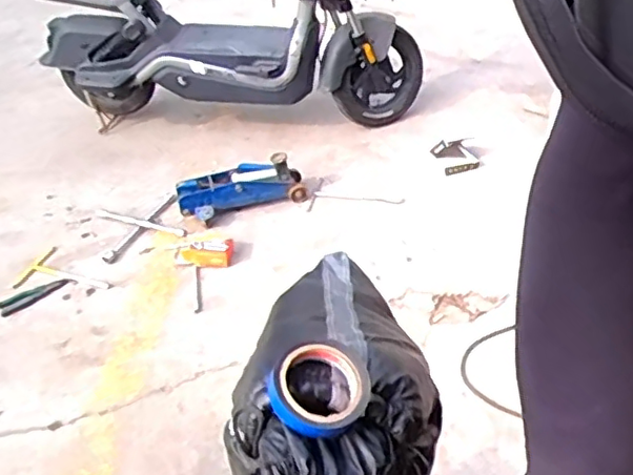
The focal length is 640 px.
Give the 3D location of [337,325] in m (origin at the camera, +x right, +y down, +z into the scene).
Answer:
(0.014, 0.060, 0.443)

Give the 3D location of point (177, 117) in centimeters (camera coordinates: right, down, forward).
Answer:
(-47.9, -41.4, 220.8)

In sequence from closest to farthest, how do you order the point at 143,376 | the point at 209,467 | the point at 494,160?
the point at 209,467 → the point at 143,376 → the point at 494,160

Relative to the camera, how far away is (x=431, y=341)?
5.161 ft

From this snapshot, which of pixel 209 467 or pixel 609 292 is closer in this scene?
pixel 609 292

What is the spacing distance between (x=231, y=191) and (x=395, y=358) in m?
1.504

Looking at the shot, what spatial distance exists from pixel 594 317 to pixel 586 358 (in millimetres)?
21

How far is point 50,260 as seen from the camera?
5.743 feet

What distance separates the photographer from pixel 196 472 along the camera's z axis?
1343mm

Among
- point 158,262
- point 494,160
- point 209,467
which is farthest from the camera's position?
point 494,160

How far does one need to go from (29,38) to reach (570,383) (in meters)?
2.668

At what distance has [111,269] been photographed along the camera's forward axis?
1.742 m

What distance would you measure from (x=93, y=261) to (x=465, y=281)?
39.77 inches

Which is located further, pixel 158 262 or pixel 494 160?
pixel 494 160

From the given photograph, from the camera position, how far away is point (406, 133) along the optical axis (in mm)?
2192

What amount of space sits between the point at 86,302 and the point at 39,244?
10.18 inches

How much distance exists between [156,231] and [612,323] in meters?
1.650

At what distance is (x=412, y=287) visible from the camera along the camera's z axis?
1704 millimetres

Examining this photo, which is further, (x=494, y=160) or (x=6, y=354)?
(x=494, y=160)

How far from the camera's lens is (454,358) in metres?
1.508

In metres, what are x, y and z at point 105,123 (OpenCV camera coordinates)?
(-0.706, -0.382, 2.153)

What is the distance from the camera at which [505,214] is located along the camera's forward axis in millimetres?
1875

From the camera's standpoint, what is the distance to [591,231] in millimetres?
313
